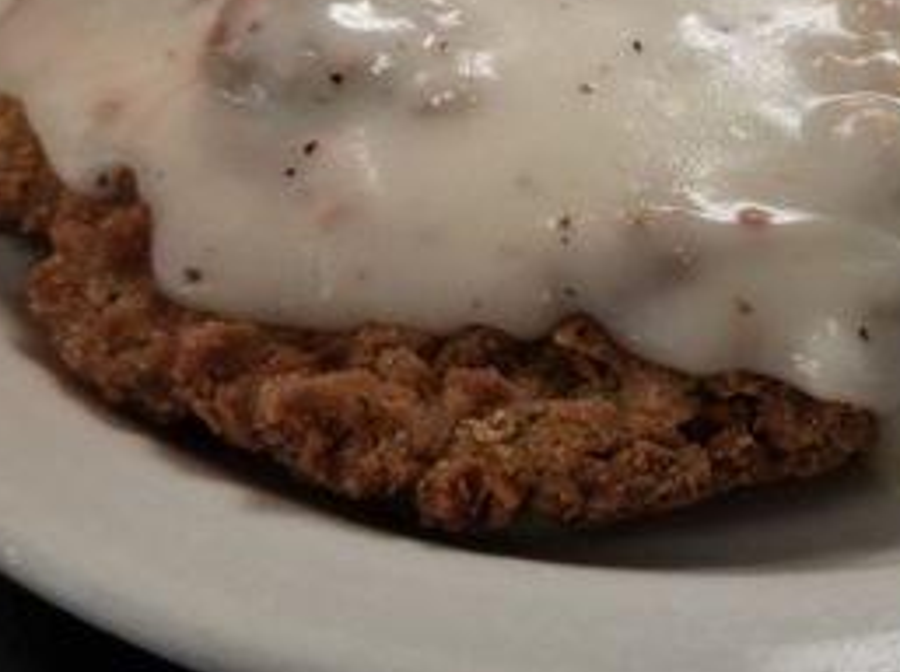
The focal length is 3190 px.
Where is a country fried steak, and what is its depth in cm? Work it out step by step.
Location: (414, 383)
Endpoints: (36, 320), (866, 414)
Size in pixels = √((866 - 36)² + (414 - 320)²) = 835 px
True size ≈ 11.0 cm
Depth = focal length × true size / size in pixels = 3190 × 11.0 / 835 = 42.0 cm
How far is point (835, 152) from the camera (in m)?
0.426
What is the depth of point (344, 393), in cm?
41.7
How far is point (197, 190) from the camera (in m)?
0.438
